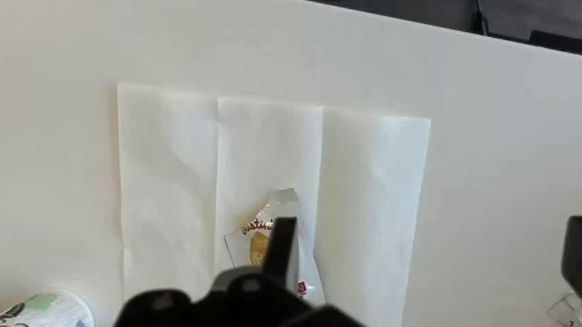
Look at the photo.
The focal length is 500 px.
Next, the distance between point column 175, row 8 and the sachet at column 250, row 240. Answer in a sentence. From point column 175, row 8 to the sachet at column 250, row 240 it is 18.4 centimeters.
Depth check: which is nearer the camera, point column 106, row 27 or point column 467, row 1? Answer in a sentence. Between point column 106, row 27 and point column 467, row 1, the lens is nearest to point column 106, row 27.
How far does point column 317, row 168 sit from point column 178, row 206? Answer in a sentence. The actual distance between point column 178, row 206 and point column 317, row 168 is close to 12.0 centimeters.
How far from point column 106, row 27 is point column 467, row 1? Answer in a sentence. The real-world distance between point column 467, row 1 and point column 106, row 27 is approximately 100.5 centimeters.
